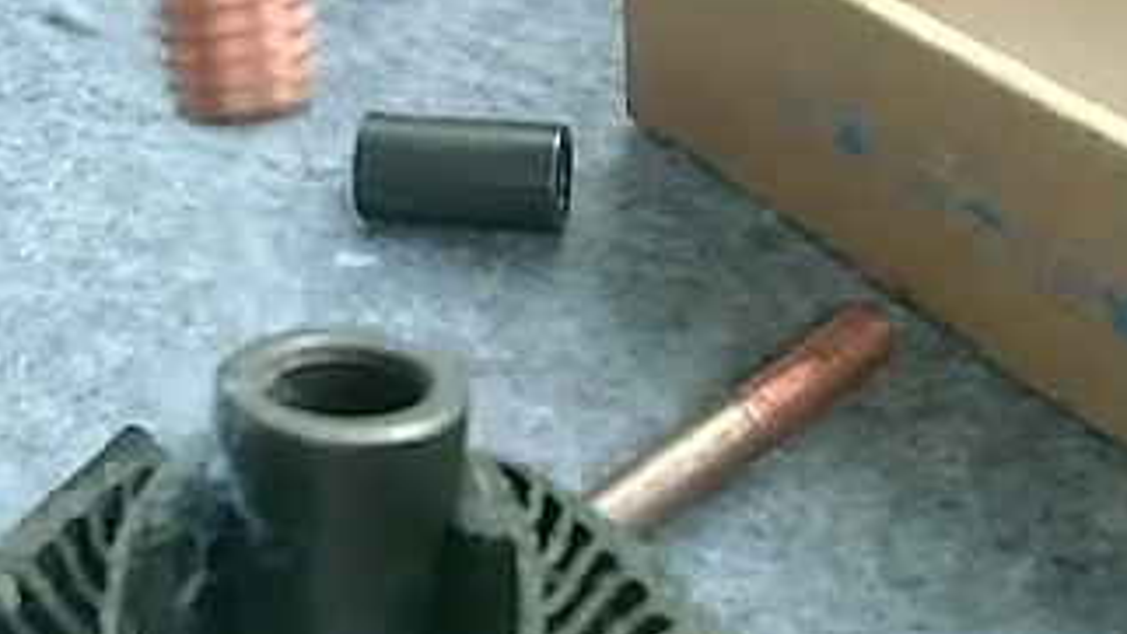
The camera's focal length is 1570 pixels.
Suppose a fan blew on the dark sleeve seen at (327, 621) from the side that faces the centre of the picture. Which way would it get pushed, left or right?

Left

Scanning the photo from top to bottom, do you reach the spare sleeve seen at (467, 173) after the dark sleeve seen at (327, 621)?

No

If a gradient fades the image to black at its top edge, which of the dark sleeve seen at (327, 621) or the spare sleeve seen at (467, 173) would be dimmed more?

The spare sleeve

If the dark sleeve seen at (327, 621) and the spare sleeve seen at (467, 173) were slid sideways until both sat on one line of sight from the camera, which would block the view of the other, the spare sleeve seen at (467, 173) or the dark sleeve seen at (327, 621)?

The dark sleeve

